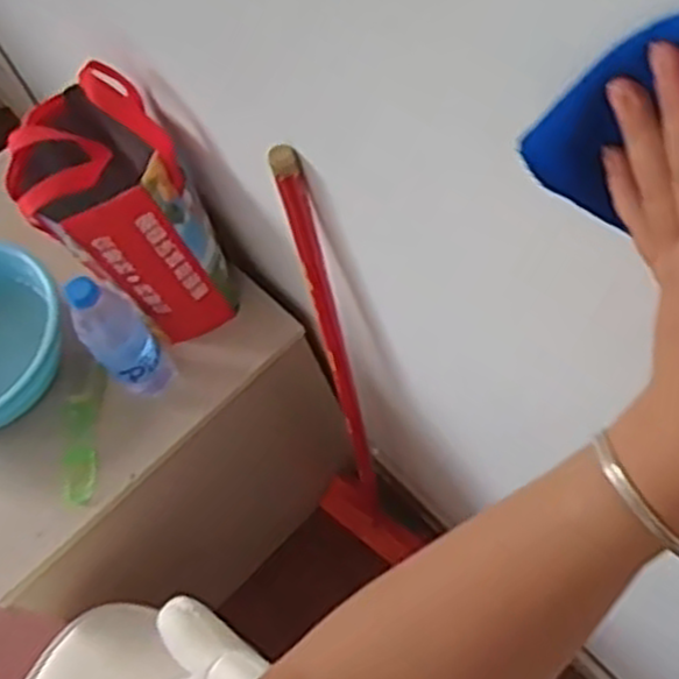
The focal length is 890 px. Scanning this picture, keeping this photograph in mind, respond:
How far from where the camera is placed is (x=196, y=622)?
926 millimetres

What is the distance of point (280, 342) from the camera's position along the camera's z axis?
111.9 cm

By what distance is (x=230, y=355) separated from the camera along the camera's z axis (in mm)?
1126

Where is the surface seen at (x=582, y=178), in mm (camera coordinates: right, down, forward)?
(99, -66, 352)

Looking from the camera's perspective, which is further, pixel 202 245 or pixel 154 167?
pixel 202 245

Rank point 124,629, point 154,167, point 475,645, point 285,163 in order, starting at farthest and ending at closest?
point 124,629 > point 154,167 > point 285,163 > point 475,645

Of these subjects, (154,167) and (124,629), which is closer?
(154,167)

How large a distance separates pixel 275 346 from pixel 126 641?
398 mm

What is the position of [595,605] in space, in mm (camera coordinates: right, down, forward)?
(108, 112, 373)

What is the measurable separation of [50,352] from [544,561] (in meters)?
0.819

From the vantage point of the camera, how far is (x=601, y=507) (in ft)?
1.174

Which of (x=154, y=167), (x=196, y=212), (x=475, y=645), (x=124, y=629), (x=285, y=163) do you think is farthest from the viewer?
(x=124, y=629)

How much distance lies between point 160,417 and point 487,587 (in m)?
0.771

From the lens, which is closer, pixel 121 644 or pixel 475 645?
pixel 475 645

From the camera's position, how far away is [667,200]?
315 millimetres

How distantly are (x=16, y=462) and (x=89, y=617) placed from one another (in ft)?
0.697

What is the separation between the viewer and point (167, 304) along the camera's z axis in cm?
106.9

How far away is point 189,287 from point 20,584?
1.218 ft

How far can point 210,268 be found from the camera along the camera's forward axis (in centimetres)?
105.9

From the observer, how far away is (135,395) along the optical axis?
110.2cm

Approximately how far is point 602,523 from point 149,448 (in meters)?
0.802

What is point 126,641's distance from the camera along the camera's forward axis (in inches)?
45.39

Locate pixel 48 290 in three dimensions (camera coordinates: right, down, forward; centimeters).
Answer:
(-33.3, -5.9, 108.9)
